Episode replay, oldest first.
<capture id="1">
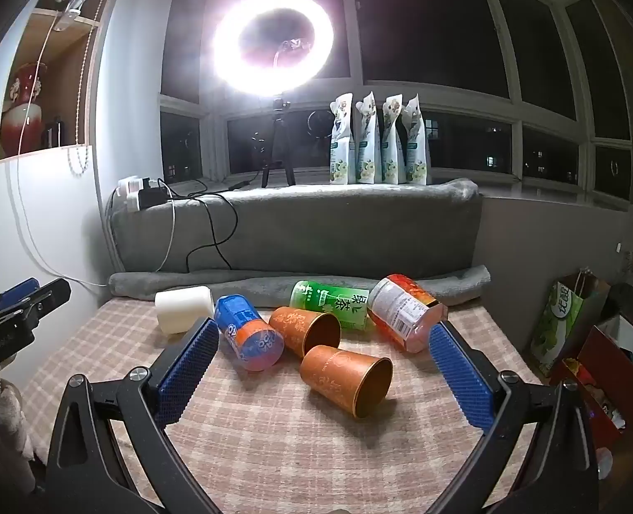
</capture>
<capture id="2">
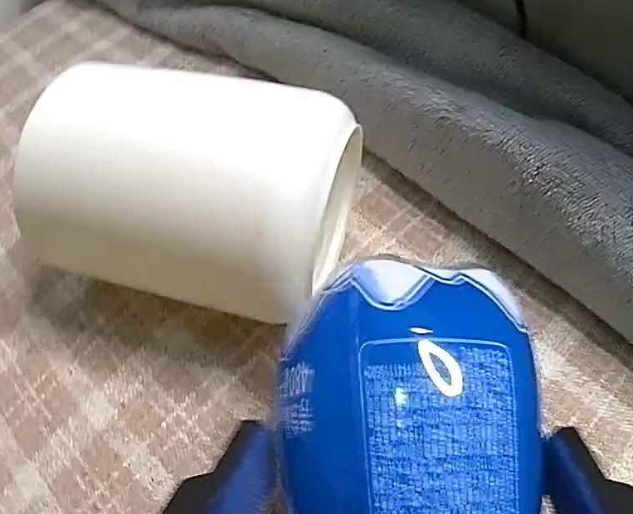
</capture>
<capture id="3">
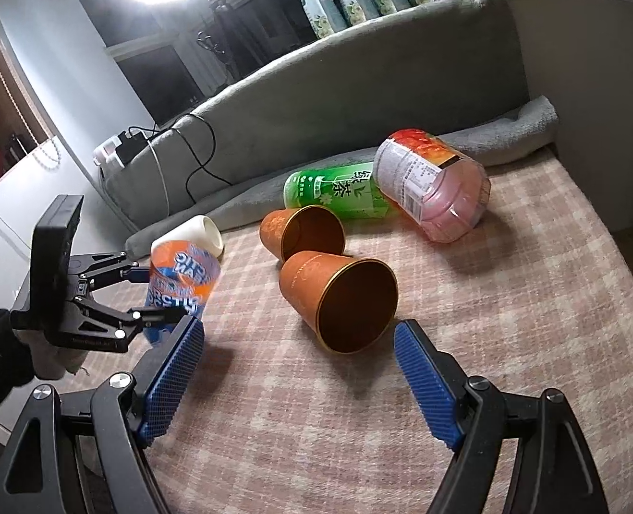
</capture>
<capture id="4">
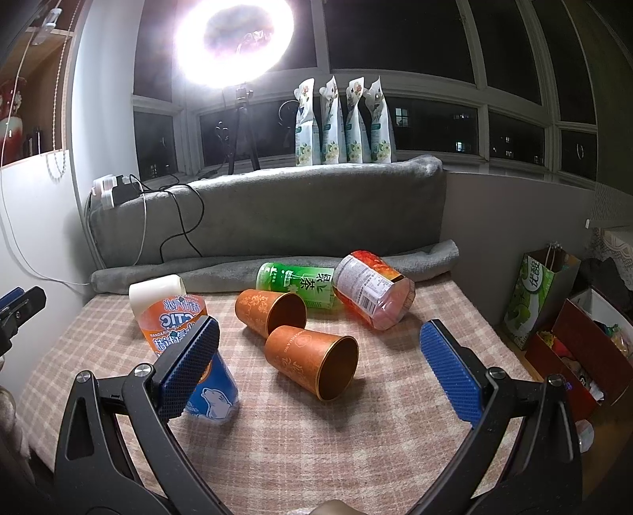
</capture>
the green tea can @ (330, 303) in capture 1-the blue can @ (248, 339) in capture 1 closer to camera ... the blue can
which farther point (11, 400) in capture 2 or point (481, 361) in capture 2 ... point (11, 400) in capture 2
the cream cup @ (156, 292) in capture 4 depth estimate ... 13.1 in
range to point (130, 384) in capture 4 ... 2.0 in
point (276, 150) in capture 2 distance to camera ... 5.0 in
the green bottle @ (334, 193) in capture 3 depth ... 12.7 in
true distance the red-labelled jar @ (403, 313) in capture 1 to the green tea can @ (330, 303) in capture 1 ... 4.5 in
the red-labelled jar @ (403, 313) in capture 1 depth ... 12.1 in
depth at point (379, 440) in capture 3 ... 6.4 in
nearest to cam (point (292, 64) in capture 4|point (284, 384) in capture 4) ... point (284, 384) in capture 4
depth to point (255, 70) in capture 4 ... 16.0 in
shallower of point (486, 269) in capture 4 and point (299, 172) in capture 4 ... point (299, 172) in capture 4
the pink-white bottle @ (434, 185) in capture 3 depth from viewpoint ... 8.4 in
